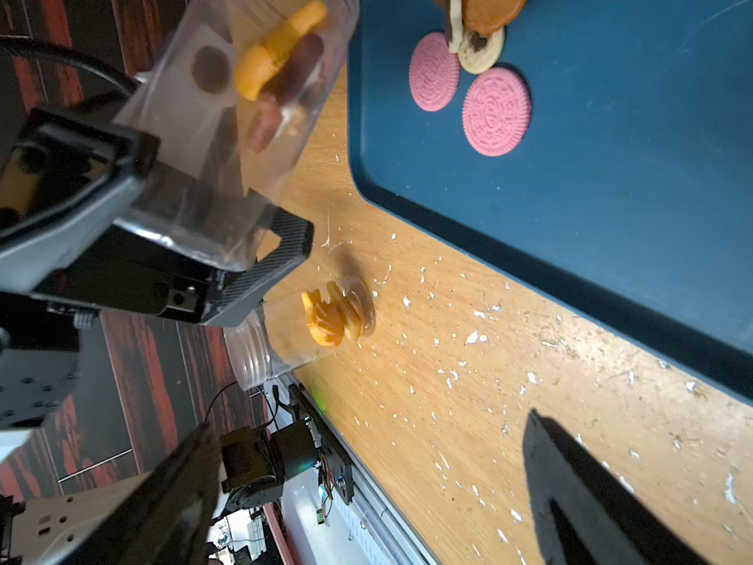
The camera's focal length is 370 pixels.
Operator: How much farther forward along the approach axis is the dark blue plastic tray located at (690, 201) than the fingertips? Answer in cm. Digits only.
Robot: 6.8
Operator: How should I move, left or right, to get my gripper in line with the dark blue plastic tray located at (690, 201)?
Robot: right
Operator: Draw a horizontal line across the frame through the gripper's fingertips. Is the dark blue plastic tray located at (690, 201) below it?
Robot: no
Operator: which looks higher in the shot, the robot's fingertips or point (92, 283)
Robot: point (92, 283)
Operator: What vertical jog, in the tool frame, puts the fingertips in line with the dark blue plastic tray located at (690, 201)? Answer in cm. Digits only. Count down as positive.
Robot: -3.3
